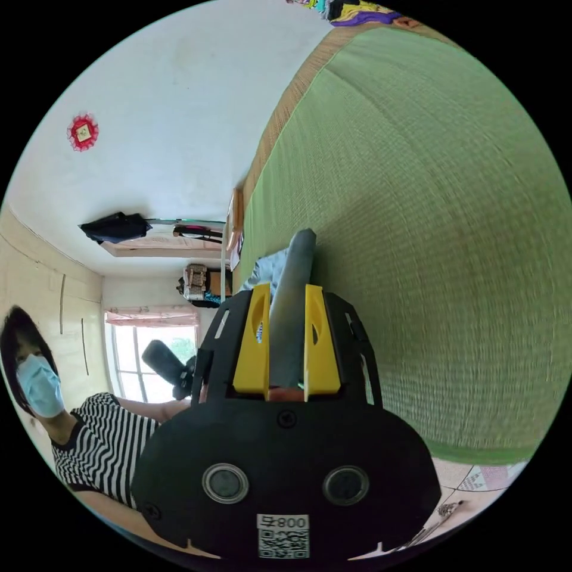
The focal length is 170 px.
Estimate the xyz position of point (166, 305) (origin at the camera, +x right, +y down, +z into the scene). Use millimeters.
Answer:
(-3258, 376, 3778)

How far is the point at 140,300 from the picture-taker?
3466mm

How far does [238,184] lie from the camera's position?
1.367 metres

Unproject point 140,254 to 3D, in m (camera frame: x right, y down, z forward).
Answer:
(-2.966, -0.738, 2.527)

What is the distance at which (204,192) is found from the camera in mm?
1384

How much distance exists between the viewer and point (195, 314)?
407.6cm

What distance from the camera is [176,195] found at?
133.2 cm

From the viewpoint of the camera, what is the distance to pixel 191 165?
40.28 inches

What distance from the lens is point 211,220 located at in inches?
75.88

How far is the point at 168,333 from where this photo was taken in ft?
12.732

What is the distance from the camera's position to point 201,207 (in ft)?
5.317

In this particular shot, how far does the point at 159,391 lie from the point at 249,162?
19.241ft

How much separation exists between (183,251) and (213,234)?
143.3cm

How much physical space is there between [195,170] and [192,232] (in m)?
0.984

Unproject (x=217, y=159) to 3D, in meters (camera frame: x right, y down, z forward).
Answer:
(-0.568, -1.046, 1.031)

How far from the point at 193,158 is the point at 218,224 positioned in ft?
3.484

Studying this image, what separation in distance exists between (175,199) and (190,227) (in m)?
0.525
